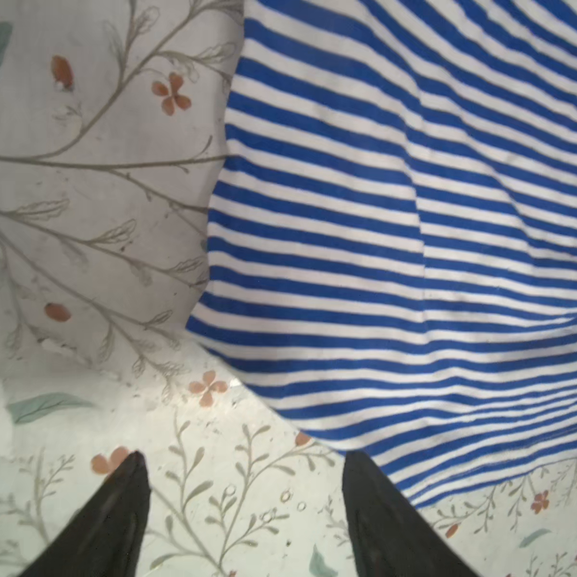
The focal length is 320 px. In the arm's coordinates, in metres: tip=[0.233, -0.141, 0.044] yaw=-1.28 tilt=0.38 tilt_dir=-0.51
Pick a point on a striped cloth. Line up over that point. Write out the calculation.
Striped cloth: at (470, 295)
Going straight down, the gripper lands at: (219, 394)
Gap right in the picture ≈ 0.125 m
Gap up in the picture ≈ 0.033 m
Picture right, in the arm's axes = (cos(yaw), sin(yaw)) = (cos(-1.28), sin(-1.28)) = (0.287, -0.958)
Picture up, in the arm's axes = (-sin(yaw), cos(yaw)) = (0.958, 0.287)
Move = gap right * picture right + gap up * picture up = 0.125 * (0.287, -0.958) + 0.033 * (0.958, 0.287) = (0.067, -0.110) m
Goal = tip + move = (0.233, -0.141) + (0.067, -0.110) = (0.300, -0.251) m
Length of the move = sqrt(0.067^2 + (-0.110)^2) = 0.129 m
Lined up before moving (within 0.02 m)? 0.129 >= 0.02, so no
